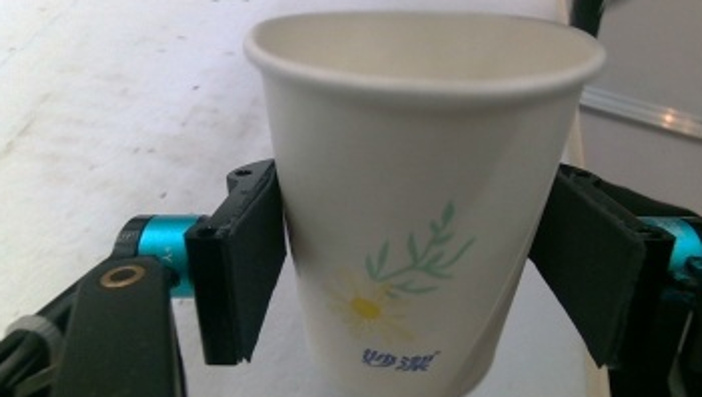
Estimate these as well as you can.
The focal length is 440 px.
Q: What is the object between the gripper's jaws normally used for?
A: It is used for holding drinks.
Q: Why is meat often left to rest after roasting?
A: Resting lets the juices settle back through the meat so that less runs out when it is cut.
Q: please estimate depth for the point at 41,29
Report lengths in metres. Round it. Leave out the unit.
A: 0.25
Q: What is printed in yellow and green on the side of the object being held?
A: A yellow flower with green leaves
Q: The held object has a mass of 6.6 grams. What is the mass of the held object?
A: 6.6 grams
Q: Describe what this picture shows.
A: A black gripper with blue-green parts is holding a white paper cup decorated with a flower above a pale surface.
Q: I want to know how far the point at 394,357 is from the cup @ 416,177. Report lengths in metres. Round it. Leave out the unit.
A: 0.04
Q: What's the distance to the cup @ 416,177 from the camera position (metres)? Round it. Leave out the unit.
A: 0.07
